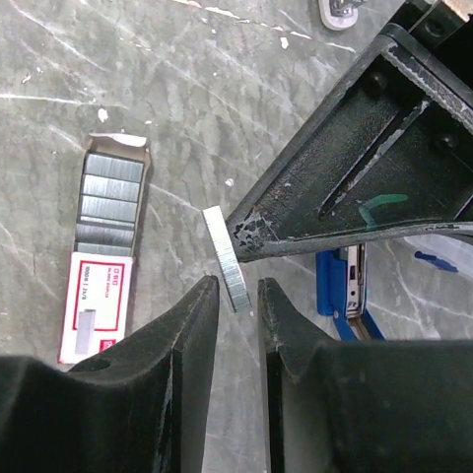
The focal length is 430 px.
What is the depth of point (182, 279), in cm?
29.9
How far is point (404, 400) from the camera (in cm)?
3.2
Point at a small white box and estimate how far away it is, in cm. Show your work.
Position in the image: (100, 273)
Opposite edges: (66, 306), (126, 314)
Span in pixels = √((126 − 66)² + (314 − 306)²) = 61 px
Physical span ≈ 3.6 cm
Distance from the camera = focal length × physical span ÷ span in pixels = 430 × 3.6 ÷ 61 = 25.4 cm
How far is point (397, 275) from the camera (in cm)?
36.8
